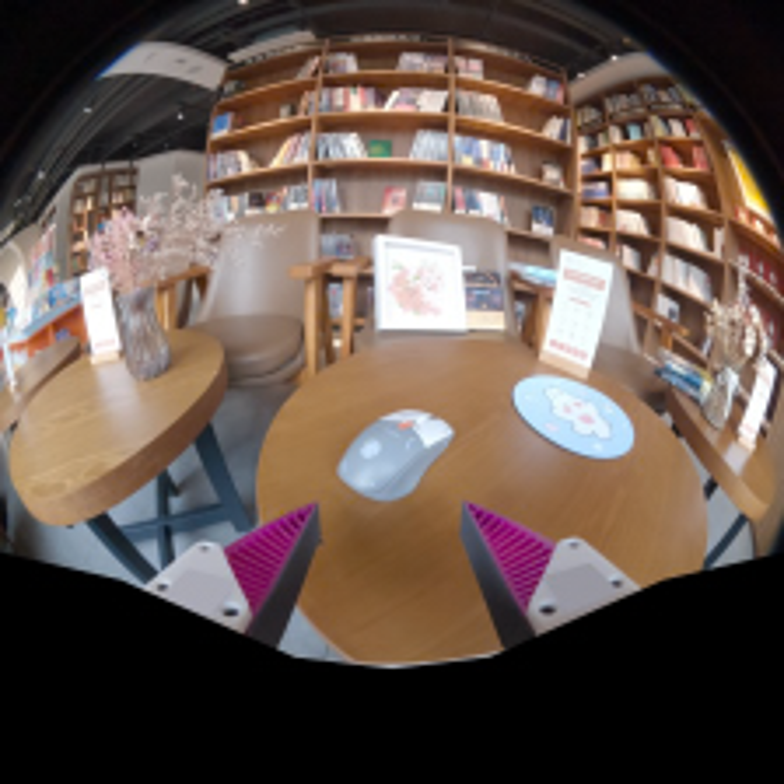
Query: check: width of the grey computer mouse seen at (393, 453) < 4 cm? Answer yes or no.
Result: No.
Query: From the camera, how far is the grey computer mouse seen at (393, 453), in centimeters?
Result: 25.4 cm.
